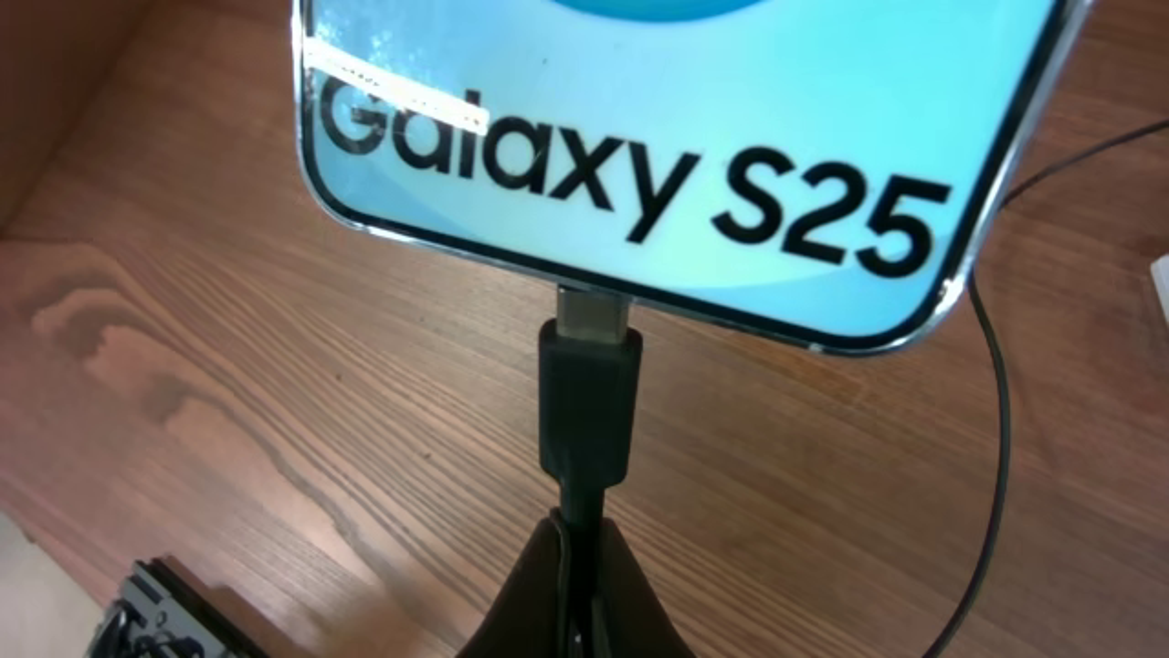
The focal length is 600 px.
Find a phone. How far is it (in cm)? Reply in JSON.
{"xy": [733, 161], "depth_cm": 5.5}
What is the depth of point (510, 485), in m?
0.417
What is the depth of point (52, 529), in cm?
51.7
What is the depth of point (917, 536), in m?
0.345
